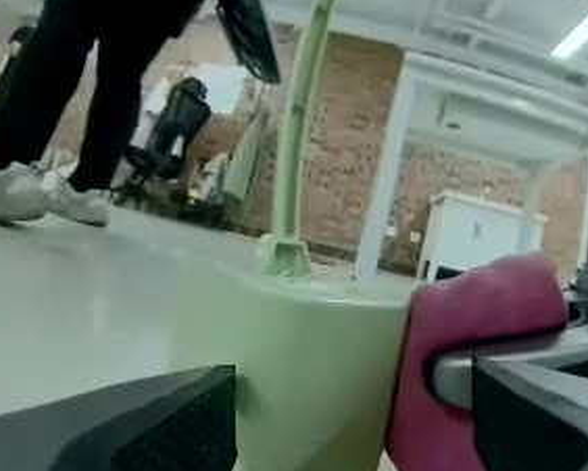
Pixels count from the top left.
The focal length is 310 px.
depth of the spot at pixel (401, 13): 2.96 m
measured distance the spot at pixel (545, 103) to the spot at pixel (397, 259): 2.28 m
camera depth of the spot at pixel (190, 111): 2.46 m
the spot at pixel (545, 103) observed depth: 0.75 m
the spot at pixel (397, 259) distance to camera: 2.92 m
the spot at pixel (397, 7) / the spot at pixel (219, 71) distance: 2.10 m
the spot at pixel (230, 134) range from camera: 3.22 m
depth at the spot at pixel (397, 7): 2.89 m
